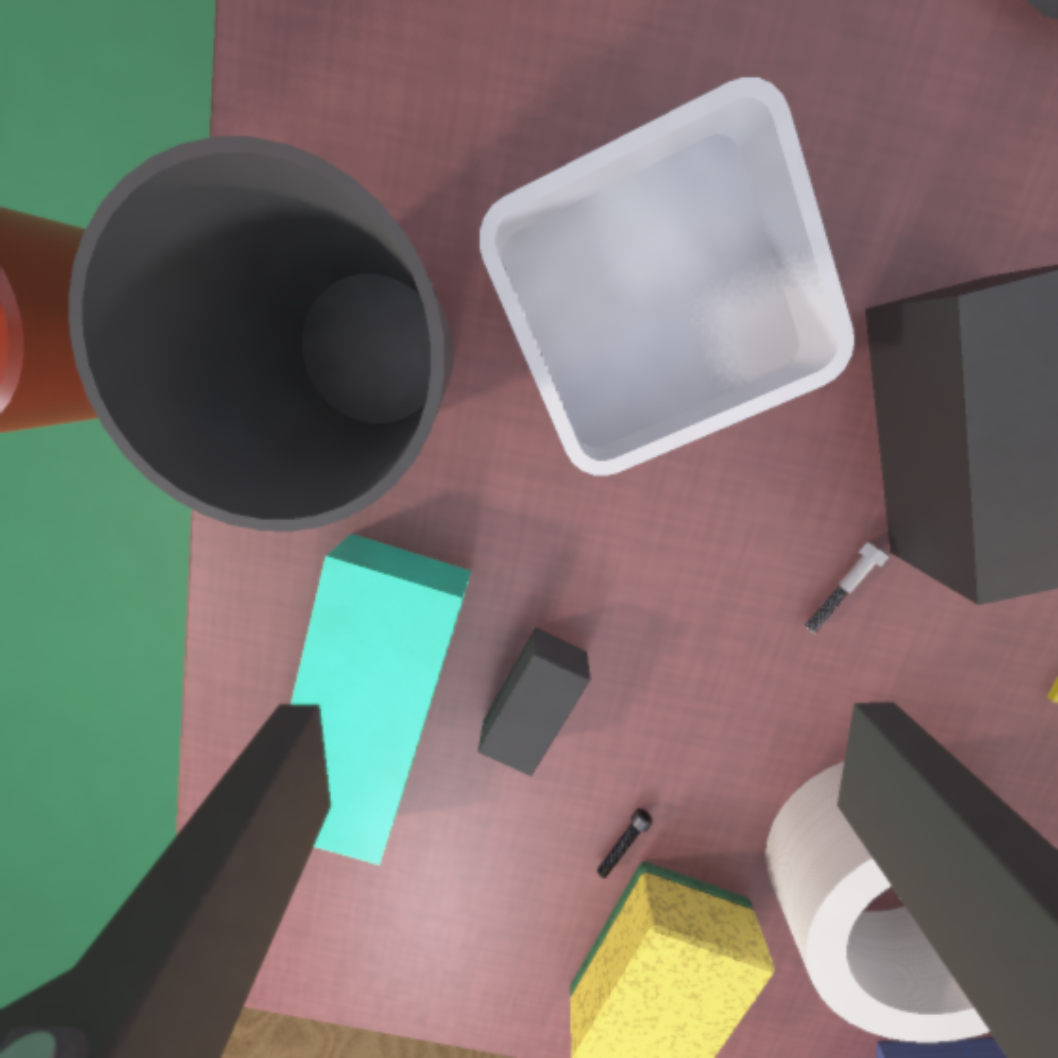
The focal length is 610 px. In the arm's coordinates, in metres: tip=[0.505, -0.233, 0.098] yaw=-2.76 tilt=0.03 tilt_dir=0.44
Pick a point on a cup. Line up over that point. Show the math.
Cup: pixel (257, 333)
Where the gripper would land: (566, 535)
Offset right in the picture: about -0.103 m
Offset up in the picture: about 0.079 m
Picture right, in the arm's axes = (cos(yaw), sin(yaw)) = (cos(-2.76), sin(-2.76)) = (-0.928, -0.372)
Picture up, in the arm's axes = (-sin(yaw), cos(yaw)) = (0.372, -0.928)
Move = offset right * picture right + offset up * picture up = -0.103 * (-0.928, -0.372) + 0.079 * (0.372, -0.928) = (0.125, -0.035) m
New position = tip + move = (0.505, -0.233) + (0.125, -0.035) = (0.630, -0.268) m
Distance to move = sqrt(0.125^2 + (-0.035)^2) = 0.130 m
Lined up before moving (within 0.02 m)? 0.130 >= 0.02, so no
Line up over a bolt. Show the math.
Bolt: pixel (847, 584)
Where the gripper would land: (566, 535)
Offset right in the picture: about 0.111 m
Offset up in the picture: about -0.018 m
Picture right, in the arm's axes = (cos(yaw), sin(yaw)) = (cos(-2.76), sin(-2.76)) = (-0.928, -0.372)
Picture up, in the arm's axes = (-sin(yaw), cos(yaw)) = (0.372, -0.928)
Move = offset right * picture right + offset up * picture up = 0.111 * (-0.928, -0.372) + (-0.018) * (0.372, -0.928) = (-0.110, -0.025) m
New position = tip + move = (0.505, -0.233) + (-0.110, -0.025) = (0.395, -0.258) m
Distance to move = sqrt((-0.110)^2 + (-0.025)^2) = 0.113 m
Lined up before moving (within 0.02 m)? 0.113 >= 0.02, so no
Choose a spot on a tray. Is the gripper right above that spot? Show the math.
Tray: pixel (671, 278)
Where the gripper would land: (566, 535)
Offset right in the picture: about 0.036 m
Offset up in the picture: about 0.097 m
Picture right, in the arm's axes = (cos(yaw), sin(yaw)) = (cos(-2.76), sin(-2.76)) = (-0.928, -0.372)
Picture up, in the arm's axes = (-sin(yaw), cos(yaw)) = (0.372, -0.928)
Move = offset right * picture right + offset up * picture up = 0.036 * (-0.928, -0.372) + 0.097 * (0.372, -0.928) = (0.003, -0.103) m
New position = tip + move = (0.505, -0.233) + (0.003, -0.103) = (0.508, -0.336) m
Distance to move = sqrt(0.003^2 + (-0.103)^2) = 0.103 m
Lined up (within 0.02 m)? 0.103 >= 0.02, so no
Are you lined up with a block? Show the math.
Block: pixel (533, 701)
Where the gripper would land: (566, 535)
Offset right in the picture: about -0.013 m
Offset up in the picture: about -0.063 m
Picture right, in the arm's axes = (cos(yaw), sin(yaw)) = (cos(-2.76), sin(-2.76)) = (-0.928, -0.372)
Picture up, in the arm's axes = (-sin(yaw), cos(yaw)) = (0.372, -0.928)
Move = offset right * picture right + offset up * picture up = -0.013 * (-0.928, -0.372) + (-0.063) * (0.372, -0.928) = (-0.011, 0.063) m
New position = tip + move = (0.505, -0.233) + (-0.011, 0.063) = (0.494, -0.170) m
Distance to move = sqrt((-0.011)^2 + 0.063^2) = 0.064 m
Lined up (within 0.02 m)? 0.064 >= 0.02, so no
